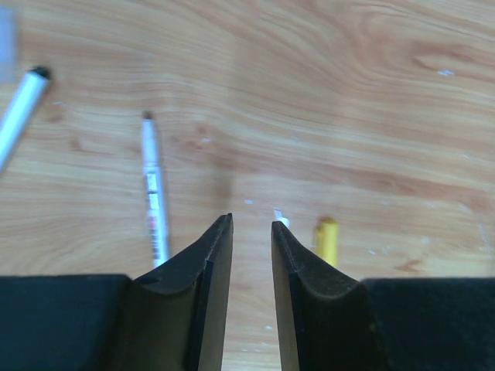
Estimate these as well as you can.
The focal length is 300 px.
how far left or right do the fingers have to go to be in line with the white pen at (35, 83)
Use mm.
Left by 125 mm

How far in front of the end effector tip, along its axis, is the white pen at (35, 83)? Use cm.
7.1 cm

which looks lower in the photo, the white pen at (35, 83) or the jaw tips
The jaw tips

